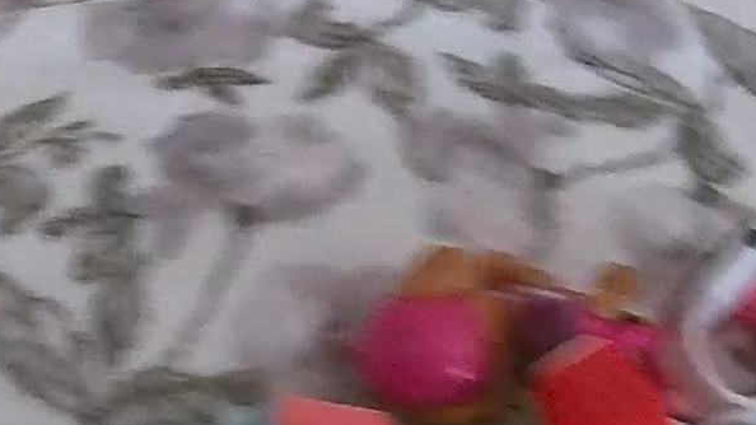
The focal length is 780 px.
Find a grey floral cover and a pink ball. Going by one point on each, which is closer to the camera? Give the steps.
Grey floral cover: at (9, 101), depth ≈ 26.4 cm
Pink ball: at (420, 354), depth ≈ 18.8 cm
Comparison: 18.8 < 26.4
Closer: pink ball
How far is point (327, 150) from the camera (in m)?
0.255
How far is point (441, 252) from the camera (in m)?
0.197
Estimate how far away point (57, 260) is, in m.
0.235
